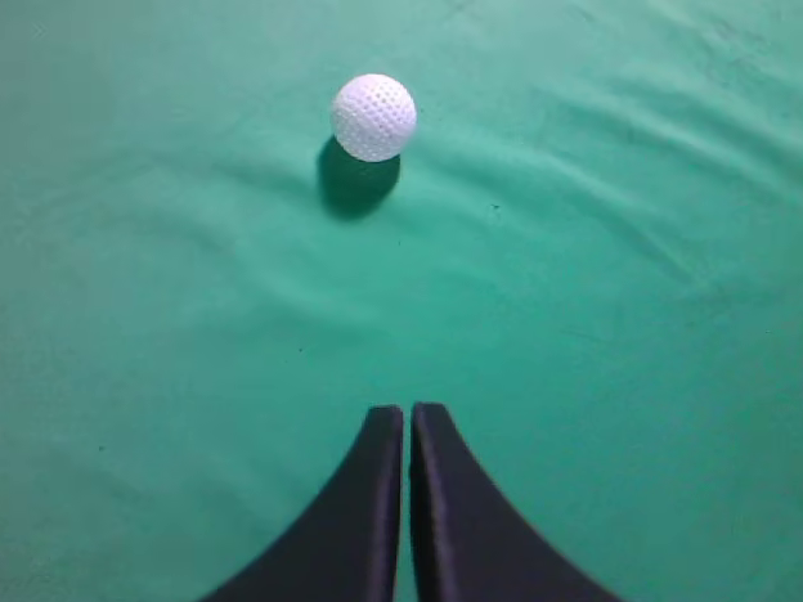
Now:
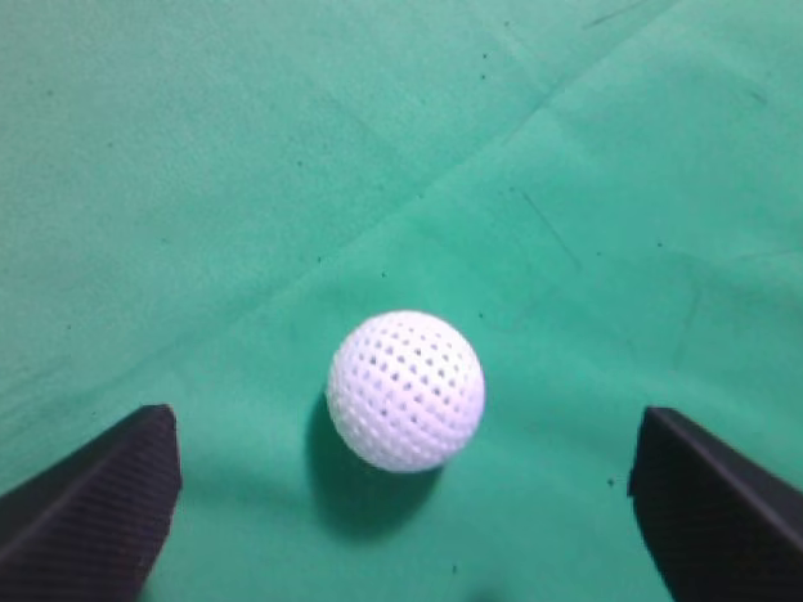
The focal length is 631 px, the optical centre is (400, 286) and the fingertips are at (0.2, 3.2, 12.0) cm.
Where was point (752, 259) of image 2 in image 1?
[584, 96]
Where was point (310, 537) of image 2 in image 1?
[315, 213]
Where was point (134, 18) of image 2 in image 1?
out of view
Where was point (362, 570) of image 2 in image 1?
[343, 236]
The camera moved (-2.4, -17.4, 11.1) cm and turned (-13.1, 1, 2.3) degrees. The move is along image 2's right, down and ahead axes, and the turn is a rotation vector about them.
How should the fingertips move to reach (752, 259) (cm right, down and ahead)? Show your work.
Match in image 1: (584, 96)
Lens distortion: small
Corrected for the turn = (584, 96) rotated by (13.1, -1, -2.3) degrees = (579, -83)
Parallax in y = -83 - 259 = -342 px
Pixels from centre = -83 - 286 = -369 px
Depth = (focal length · move down - pixels from centre · move ahead) / parallax = (631 · (-17.4) - (-369) · 11.1) / (-342) = (-10979.4 - (-4095.9)) / (-342) = -6883.5 / (-342) = 20.1 cm
Right of the camera ≈ 11.0 cm
Down from the camera ≈ -0.9 cm
From the fingertips = (right, down, depth) - fingertips = (11.0, -0.9, 20.1) - (0.2, 3.2, 12.0) = (10.8, -4.1, 8.1) cm
Would the fingertips close on that exact spot? no
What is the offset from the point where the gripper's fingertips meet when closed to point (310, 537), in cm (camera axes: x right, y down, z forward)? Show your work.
Match in image 1: (315, 213)
Lens distortion: small
Corrected for the turn = (315, 213) rotated by (13.1, -1, -2.3) degrees = (293, 64)
Parallax in y = 64 - 537 = -473 px
Pixels from centre = 64 - 286 = -222 px
Depth = (focal length · move down - pixels from centre · move ahead) / parallax = (631 · (-17.4) - (-222) · 11.1) / (-473) = (-10979.4 - (-2464.2)) / (-473) = -8515.2 / (-473) = 18.0 cm
Right of the camera = (x - centre x) · depth / focal length = (310 - 400) · 18.0 / 631 = -2.6 cm
Down from the camera = (y - centre y) · depth / focal length = (537 - 286) · 18.0 / 631 = 7.2 cm
From the fingertips = (right, down, depth) - fingertips = (-2.6, 7.2, 18.0) - (0.2, 3.2, 12.0) = (-2.8, 4.0, 6.0) cm
Would the fingertips close on that exact spot? no
